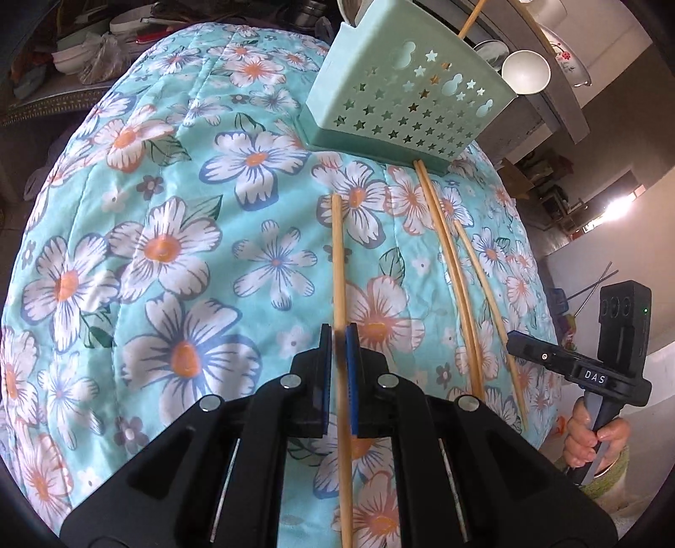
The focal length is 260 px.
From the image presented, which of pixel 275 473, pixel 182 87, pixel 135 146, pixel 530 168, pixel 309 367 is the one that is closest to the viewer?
pixel 275 473

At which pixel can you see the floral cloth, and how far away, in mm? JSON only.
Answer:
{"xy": [169, 253], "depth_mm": 113}

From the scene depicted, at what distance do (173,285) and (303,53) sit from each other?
1.085 ft

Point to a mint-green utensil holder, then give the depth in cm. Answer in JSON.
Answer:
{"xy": [405, 106], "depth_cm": 17.9}

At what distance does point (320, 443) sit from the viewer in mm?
111

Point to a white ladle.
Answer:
(525,72)

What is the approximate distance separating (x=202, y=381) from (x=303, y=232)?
0.341 feet

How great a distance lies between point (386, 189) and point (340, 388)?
6.22 inches

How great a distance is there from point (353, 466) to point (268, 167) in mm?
192

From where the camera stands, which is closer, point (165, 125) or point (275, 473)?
point (275, 473)

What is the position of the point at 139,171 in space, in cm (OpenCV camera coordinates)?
(-12.1, -5.9, 11.5)

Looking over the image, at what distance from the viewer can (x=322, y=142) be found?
0.193 m

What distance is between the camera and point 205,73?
0.167 meters

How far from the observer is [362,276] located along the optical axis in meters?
0.166

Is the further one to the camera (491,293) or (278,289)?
(491,293)

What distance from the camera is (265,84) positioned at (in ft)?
0.636

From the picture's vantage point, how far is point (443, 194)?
253 millimetres

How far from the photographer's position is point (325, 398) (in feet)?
0.247

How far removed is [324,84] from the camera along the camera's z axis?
6.50 inches

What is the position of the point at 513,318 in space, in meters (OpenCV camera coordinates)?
(0.191, 0.056, 0.235)
